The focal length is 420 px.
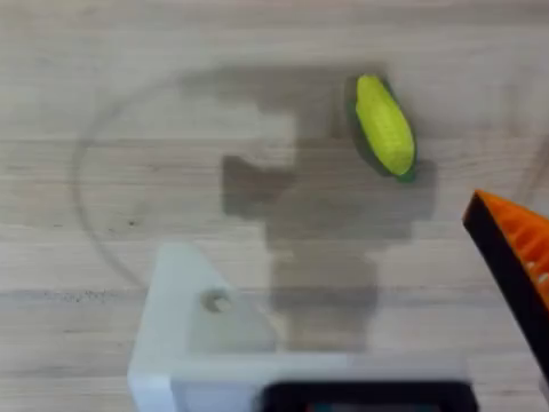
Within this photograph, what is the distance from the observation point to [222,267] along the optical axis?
38.0 centimetres

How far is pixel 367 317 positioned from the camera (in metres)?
0.39

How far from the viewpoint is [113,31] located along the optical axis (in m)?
0.37

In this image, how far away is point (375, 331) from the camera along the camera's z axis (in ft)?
1.27

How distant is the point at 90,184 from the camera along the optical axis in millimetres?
375

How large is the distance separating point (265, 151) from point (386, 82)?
0.400ft

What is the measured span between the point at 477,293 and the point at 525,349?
0.07 metres

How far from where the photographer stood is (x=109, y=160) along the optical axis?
37.4 centimetres

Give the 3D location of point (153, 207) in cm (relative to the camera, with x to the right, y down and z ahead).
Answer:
(-10.9, 0.2, 37.5)

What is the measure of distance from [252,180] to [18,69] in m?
0.23

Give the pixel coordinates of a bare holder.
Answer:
[193,321]

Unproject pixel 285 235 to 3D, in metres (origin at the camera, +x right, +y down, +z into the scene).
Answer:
(0.010, 0.027, 0.378)

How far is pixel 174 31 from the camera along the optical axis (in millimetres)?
367

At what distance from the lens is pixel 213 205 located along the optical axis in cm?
37.6
